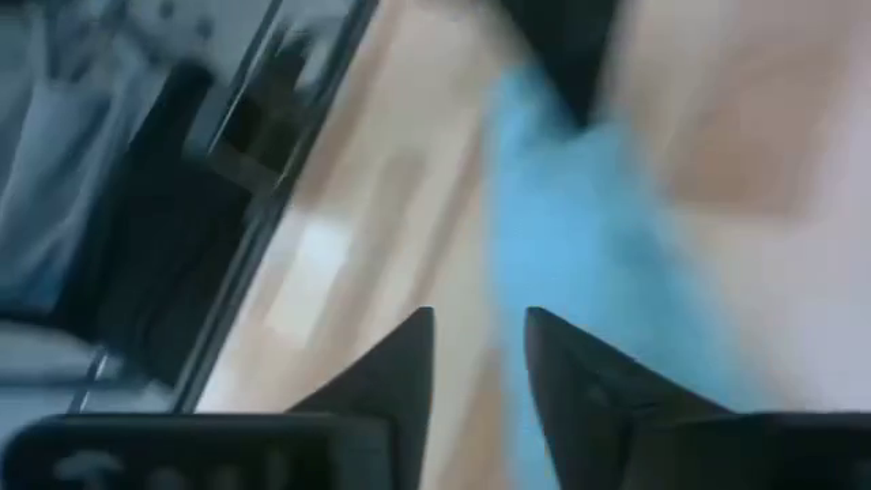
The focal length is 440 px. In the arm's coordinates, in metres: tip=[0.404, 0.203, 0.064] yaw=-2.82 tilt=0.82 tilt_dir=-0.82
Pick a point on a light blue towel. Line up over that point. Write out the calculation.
Light blue towel: pixel (585, 256)
Where the gripper would land: (539, 357)
Offset right in the picture ≈ 0.022 m
Offset up in the picture ≈ 0.038 m
Picture right, in the arm's axes = (cos(yaw), sin(yaw)) = (cos(-2.82), sin(-2.82)) = (-0.949, -0.316)
Picture up, in the arm's axes = (-sin(yaw), cos(yaw)) = (0.316, -0.949)
Move = offset right × picture right + offset up × picture up = 0.022 × (-0.949, -0.316) + 0.038 × (0.316, -0.949) = (-0.009, -0.043) m
New position = tip + move = (0.404, 0.203) + (-0.009, -0.043) = (0.395, 0.160) m
Length of the move = √((-0.009)² + (-0.043)²) = 0.044 m
Already lined up (within 0.02 m)? 0.044 ≥ 0.02, so no
